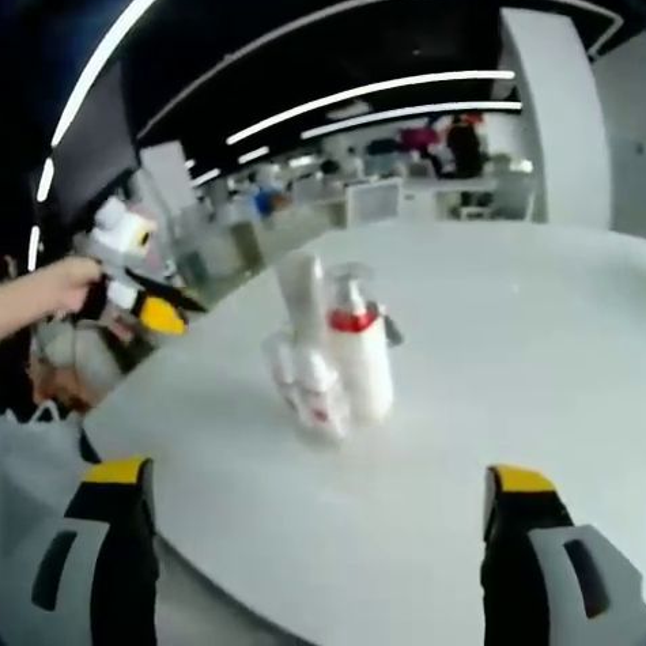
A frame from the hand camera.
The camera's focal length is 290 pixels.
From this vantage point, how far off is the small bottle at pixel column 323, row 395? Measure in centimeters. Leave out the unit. 24.6
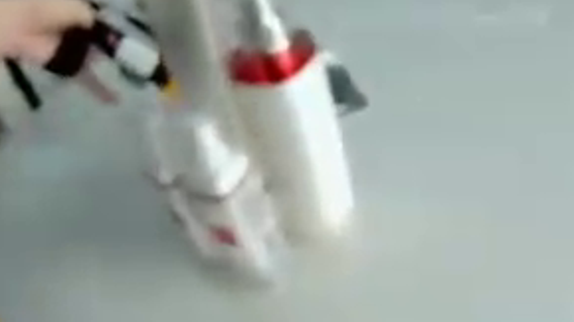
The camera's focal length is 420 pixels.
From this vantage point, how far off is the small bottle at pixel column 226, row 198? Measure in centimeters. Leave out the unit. 20.4
